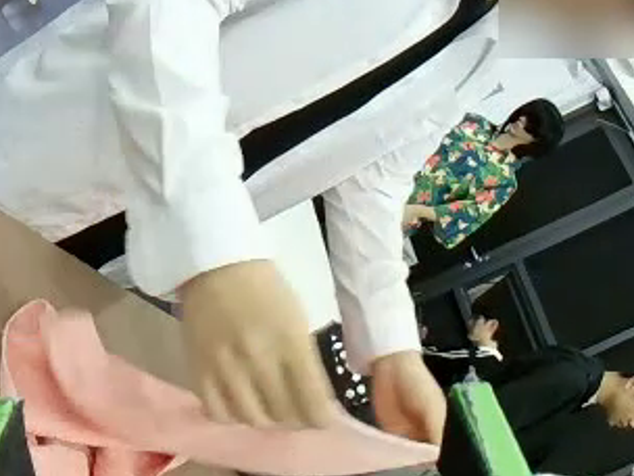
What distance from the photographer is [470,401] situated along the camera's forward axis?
0.459ft

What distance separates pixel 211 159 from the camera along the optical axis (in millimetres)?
603

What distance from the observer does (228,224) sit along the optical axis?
586 mm

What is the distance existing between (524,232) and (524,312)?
1.527 ft

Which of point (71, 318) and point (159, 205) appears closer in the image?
point (159, 205)

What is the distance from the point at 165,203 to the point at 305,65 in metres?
0.244

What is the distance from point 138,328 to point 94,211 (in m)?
0.194

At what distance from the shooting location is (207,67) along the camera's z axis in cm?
64.0

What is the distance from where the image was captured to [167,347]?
103.2cm

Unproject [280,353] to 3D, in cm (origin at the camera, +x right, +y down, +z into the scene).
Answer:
(-2.7, 8.8, 57.2)

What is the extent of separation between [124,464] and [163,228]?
1.014ft

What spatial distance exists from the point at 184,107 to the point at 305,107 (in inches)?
9.26

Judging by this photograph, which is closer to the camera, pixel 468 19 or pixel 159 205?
pixel 159 205

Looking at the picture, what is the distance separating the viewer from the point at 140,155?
24.01 inches

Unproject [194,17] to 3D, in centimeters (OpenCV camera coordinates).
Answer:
(-10.7, -19.6, 64.8)

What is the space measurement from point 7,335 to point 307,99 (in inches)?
15.55

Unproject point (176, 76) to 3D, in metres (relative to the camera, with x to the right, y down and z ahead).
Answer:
(-0.117, -0.135, 0.614)

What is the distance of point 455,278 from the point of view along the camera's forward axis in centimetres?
439.4

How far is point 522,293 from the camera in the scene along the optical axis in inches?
166.52

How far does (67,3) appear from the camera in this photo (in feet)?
10.639
